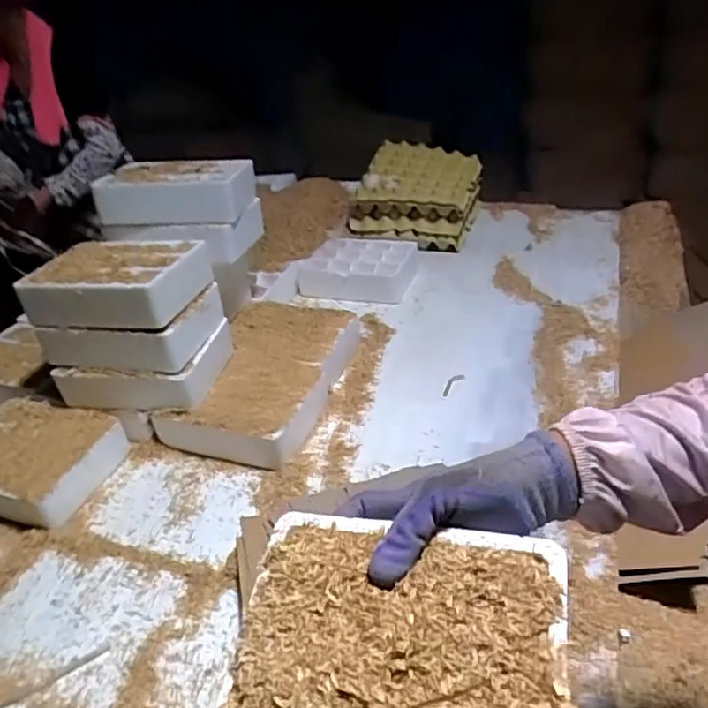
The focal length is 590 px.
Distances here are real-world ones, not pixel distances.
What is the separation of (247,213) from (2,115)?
886 mm

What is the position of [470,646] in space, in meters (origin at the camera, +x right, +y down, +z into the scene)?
(0.061, 0.153, 0.310)

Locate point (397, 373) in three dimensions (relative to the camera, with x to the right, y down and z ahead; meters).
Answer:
(0.080, 0.036, 1.078)

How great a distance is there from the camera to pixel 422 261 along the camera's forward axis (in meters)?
1.382

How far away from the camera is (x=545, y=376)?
1021 millimetres

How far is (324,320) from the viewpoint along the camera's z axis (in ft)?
3.535

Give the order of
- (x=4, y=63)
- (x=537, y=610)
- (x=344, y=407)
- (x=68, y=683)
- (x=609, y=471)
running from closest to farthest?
(x=537, y=610)
(x=609, y=471)
(x=68, y=683)
(x=344, y=407)
(x=4, y=63)

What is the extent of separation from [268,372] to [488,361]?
1.302 ft

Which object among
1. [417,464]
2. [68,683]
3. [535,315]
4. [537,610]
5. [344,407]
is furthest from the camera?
[535,315]

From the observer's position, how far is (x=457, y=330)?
116.8 cm

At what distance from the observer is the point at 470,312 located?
1221 millimetres

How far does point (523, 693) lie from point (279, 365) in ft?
2.461

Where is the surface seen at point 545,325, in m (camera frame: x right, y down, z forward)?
(0.375, -0.056, 1.164)

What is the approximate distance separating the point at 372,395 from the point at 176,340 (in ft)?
1.122

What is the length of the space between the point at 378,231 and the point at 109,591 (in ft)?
3.261

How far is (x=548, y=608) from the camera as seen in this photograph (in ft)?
1.032

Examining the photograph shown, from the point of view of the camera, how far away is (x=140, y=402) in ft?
3.059

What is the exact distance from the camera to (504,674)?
11.68 inches

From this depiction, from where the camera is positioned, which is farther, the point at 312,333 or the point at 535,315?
the point at 535,315

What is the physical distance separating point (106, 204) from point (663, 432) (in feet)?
2.930

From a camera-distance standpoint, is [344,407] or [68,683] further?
[344,407]

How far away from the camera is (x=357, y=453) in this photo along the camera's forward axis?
921mm

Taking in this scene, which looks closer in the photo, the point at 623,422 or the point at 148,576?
the point at 623,422
